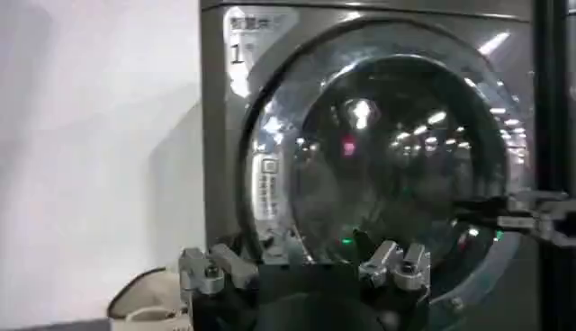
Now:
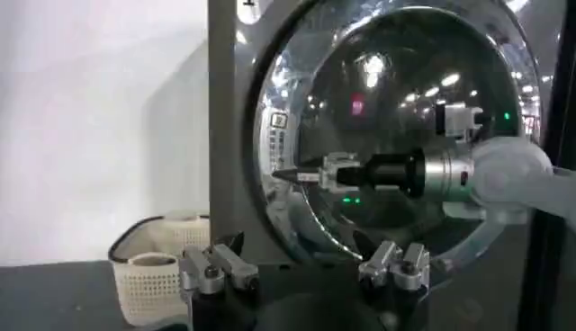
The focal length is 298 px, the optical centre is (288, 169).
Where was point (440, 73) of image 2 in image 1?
[426, 113]
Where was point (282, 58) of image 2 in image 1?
[270, 106]
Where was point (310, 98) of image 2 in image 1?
[300, 142]
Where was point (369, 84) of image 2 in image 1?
[359, 127]
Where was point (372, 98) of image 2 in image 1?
[362, 139]
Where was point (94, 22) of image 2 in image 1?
[103, 84]
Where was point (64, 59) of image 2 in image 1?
[73, 120]
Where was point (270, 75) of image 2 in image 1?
[259, 123]
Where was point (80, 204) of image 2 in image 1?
[82, 259]
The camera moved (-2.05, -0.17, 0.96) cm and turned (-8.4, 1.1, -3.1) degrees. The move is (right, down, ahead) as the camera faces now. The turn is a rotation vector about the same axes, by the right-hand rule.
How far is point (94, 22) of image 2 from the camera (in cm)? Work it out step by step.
In image 1: (103, 84)
Lens distortion: small
Without the rotation = (103, 84) rotated by (8.4, -1.1, 3.1) degrees = (90, 22)
Parallax in x = 90 - 94 = -4 px, too small to triangulate
Estimated depth: about 102.3 cm
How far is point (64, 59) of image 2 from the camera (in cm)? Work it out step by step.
In image 1: (73, 120)
Lens distortion: small
Without the rotation = (73, 120) rotated by (8.4, -1.1, 3.1) degrees = (60, 60)
Parallax in x = 60 - 64 = -4 px, too small to triangulate
Estimated depth: about 102.2 cm
